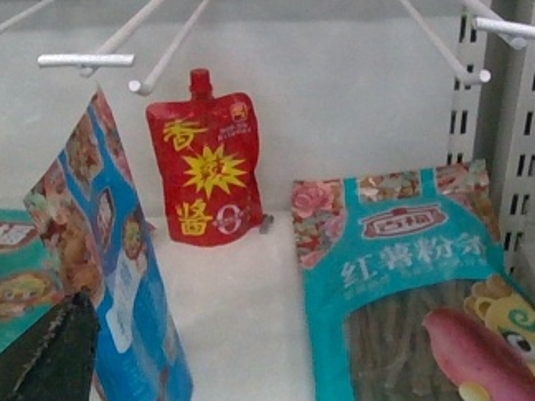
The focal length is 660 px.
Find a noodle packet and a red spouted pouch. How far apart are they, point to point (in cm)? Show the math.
Noodle packet: pixel (86, 213), depth ≈ 37.4 cm
Red spouted pouch: pixel (203, 137), depth ≈ 60.9 cm
Offset across the image ≈ 6.3 cm
Depth offset = 60.9 - 37.4 = 23.5 cm
Distance = √(offset across the image² + depth offset²) = √(6.3² + 23.5²) = 24.3 cm
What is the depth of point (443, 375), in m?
0.444
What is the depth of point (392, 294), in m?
0.525
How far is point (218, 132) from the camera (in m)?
0.611
